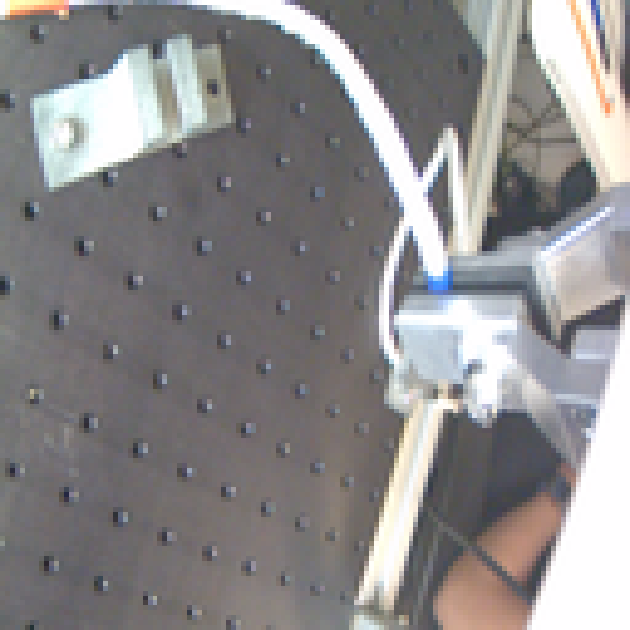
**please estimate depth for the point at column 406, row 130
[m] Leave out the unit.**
0.319

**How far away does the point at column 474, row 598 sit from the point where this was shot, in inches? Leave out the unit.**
21.1

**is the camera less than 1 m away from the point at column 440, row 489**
Yes

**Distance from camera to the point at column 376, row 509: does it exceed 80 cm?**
No

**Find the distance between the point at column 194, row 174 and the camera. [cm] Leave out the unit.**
23.3

